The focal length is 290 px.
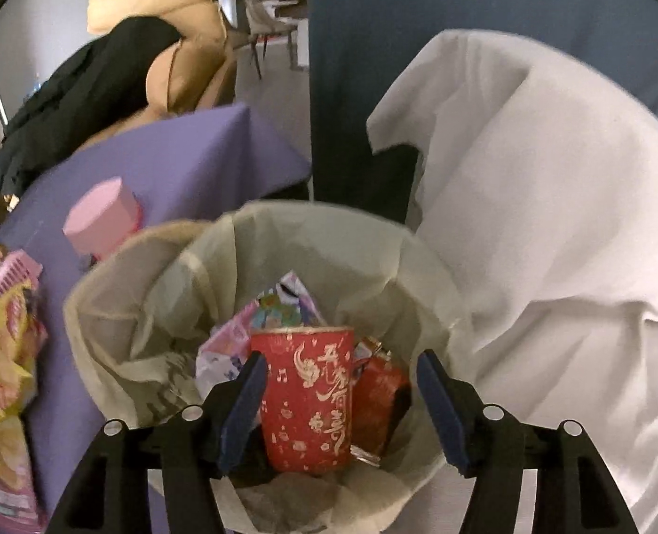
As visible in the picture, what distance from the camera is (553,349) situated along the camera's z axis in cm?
19.0

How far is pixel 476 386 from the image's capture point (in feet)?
0.601

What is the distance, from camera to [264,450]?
0.461 feet

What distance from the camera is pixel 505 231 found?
14.6 centimetres

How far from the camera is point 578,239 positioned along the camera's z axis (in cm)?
15.0

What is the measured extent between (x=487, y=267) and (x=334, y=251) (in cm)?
10.1

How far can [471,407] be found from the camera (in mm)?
72

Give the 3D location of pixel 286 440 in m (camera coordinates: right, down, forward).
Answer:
(-0.024, 0.092, 0.134)

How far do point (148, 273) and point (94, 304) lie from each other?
47 mm

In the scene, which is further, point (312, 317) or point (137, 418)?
point (312, 317)

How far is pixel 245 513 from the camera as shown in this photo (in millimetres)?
90

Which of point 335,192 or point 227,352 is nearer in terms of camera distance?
point 227,352

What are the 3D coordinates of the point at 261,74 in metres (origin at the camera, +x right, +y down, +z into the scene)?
(-0.675, -1.902, 2.349)

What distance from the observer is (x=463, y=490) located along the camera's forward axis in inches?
5.64

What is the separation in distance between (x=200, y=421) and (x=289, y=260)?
15.6 cm

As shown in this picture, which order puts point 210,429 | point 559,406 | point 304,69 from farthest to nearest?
1. point 304,69
2. point 559,406
3. point 210,429

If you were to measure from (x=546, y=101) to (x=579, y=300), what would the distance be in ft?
0.685

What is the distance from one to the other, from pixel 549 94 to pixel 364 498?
22.0 cm

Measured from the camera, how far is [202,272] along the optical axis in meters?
0.185

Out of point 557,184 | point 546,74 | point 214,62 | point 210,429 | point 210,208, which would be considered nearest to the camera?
point 210,429

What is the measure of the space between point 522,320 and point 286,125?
1646 millimetres

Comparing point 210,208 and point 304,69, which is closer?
point 210,208

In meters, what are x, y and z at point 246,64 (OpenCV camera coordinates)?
(-0.936, -2.262, 2.563)
